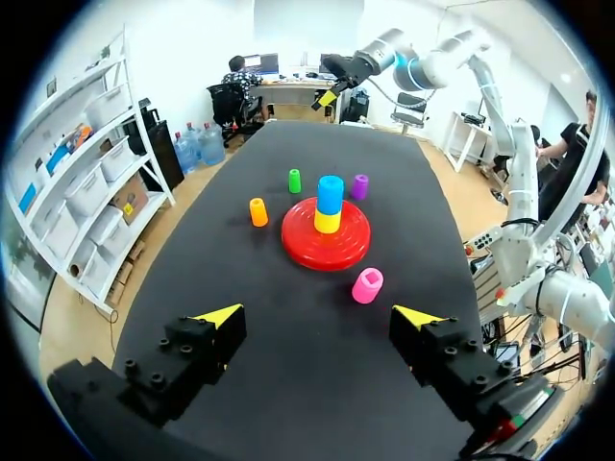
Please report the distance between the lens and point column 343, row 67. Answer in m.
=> The depth of point column 343, row 67 is 0.364 m.
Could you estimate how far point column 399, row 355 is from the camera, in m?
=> The distance between the lens and point column 399, row 355 is 0.249 m.
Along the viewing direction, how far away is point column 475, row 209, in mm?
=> Point column 475, row 209 appears at a camera distance of 1514 mm.
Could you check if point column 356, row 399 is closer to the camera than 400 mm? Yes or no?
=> Yes.
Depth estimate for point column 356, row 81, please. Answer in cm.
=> The camera sees point column 356, row 81 at a depth of 37.5 cm.
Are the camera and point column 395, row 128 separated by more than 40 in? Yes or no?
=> Yes.
